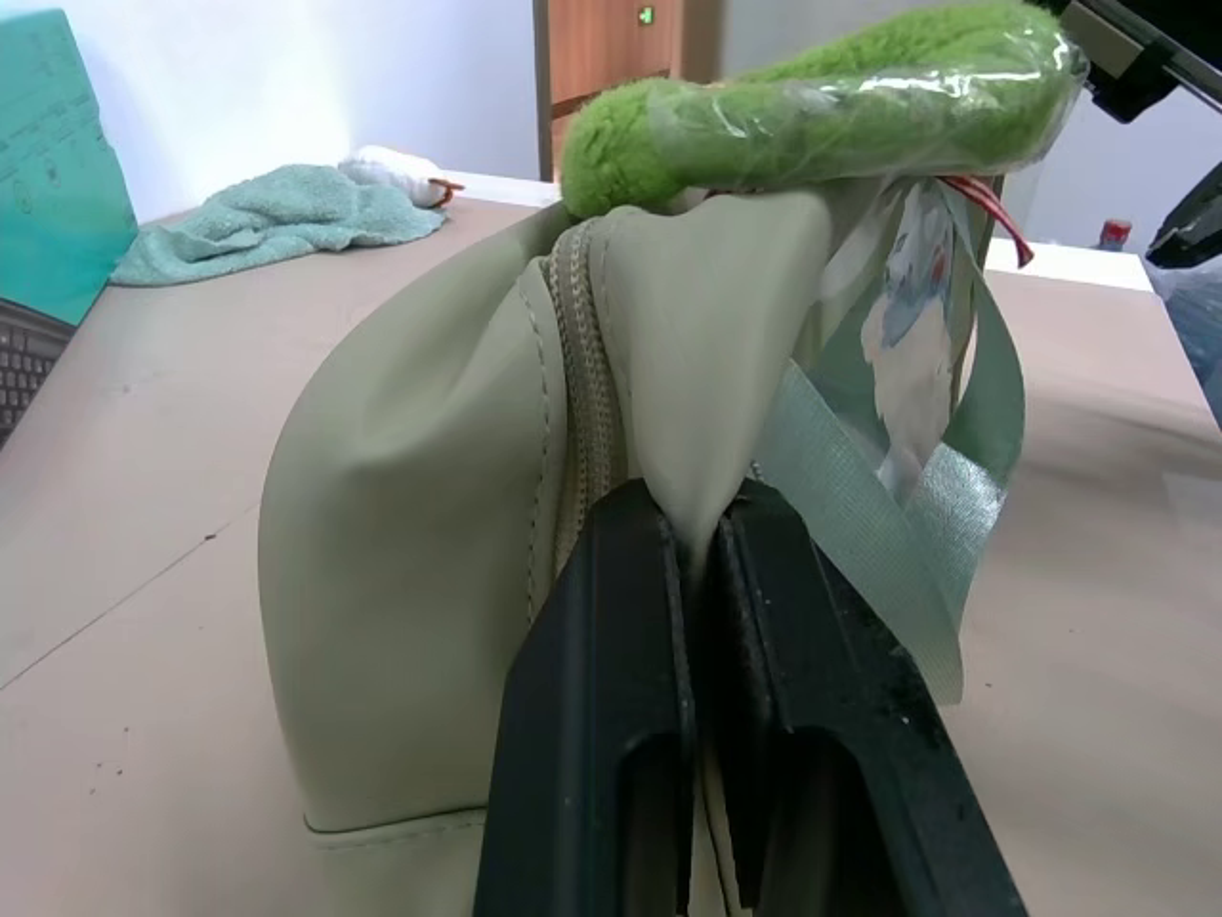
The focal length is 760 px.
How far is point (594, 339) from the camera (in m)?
0.10
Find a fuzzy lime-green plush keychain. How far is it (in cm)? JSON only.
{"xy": [944, 90], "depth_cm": 10.2}
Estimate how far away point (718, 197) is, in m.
0.10
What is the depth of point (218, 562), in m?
0.29
